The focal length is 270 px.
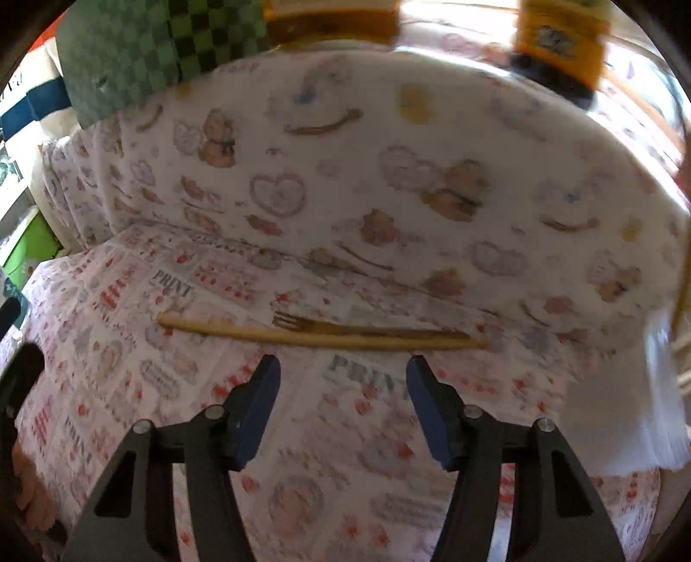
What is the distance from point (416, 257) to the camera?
155 millimetres

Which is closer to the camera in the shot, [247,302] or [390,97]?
[390,97]

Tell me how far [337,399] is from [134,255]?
0.245 m

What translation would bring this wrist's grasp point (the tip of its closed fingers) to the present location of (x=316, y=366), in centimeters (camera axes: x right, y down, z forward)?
(-1.7, 0.8, 2.4)

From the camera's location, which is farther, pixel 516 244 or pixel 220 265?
pixel 220 265

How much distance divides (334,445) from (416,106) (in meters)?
0.167

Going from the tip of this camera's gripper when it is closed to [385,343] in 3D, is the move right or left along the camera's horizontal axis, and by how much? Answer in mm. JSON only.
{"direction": "right", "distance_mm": 24}

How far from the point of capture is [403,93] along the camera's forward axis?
0.083m

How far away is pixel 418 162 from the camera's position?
4.20 inches

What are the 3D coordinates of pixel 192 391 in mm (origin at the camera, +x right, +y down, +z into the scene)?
(-96, 63, 139)

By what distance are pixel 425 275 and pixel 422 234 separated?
33 mm

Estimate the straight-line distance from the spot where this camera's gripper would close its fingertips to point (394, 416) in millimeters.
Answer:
44

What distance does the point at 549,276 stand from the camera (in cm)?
12.2

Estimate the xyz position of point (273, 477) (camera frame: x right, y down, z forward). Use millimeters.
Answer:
(-38, 100, 113)

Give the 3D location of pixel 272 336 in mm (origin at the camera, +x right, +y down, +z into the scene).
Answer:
(-45, 28, 160)

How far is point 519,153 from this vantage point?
0.082 meters

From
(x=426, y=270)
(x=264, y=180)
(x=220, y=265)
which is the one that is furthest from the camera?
(x=220, y=265)

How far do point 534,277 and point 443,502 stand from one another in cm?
14.0

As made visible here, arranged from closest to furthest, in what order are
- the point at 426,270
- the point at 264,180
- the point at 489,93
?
1. the point at 489,93
2. the point at 264,180
3. the point at 426,270

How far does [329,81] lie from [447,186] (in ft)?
0.237

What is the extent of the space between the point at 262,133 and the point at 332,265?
0.102 metres

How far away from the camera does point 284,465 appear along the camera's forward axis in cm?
11.7

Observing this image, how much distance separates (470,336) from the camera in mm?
162

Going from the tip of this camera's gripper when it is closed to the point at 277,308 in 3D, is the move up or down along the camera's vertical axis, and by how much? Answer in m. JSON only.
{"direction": "up", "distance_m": 0.025}

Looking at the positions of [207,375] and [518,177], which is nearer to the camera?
[518,177]

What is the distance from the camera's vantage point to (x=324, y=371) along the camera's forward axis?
0.151 metres

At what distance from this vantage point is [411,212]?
0.427 ft
